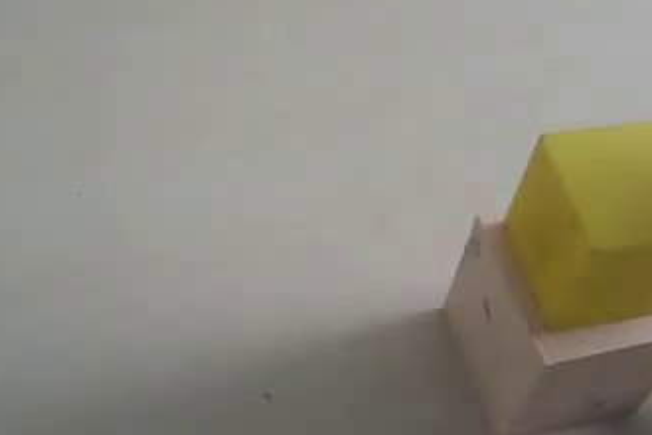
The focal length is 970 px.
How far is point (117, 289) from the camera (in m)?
0.478
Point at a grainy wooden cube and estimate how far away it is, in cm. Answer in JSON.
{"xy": [540, 378], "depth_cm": 41.1}
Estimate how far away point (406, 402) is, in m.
0.468
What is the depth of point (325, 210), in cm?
52.8
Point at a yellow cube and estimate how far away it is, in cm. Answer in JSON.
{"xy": [613, 220], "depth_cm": 37.0}
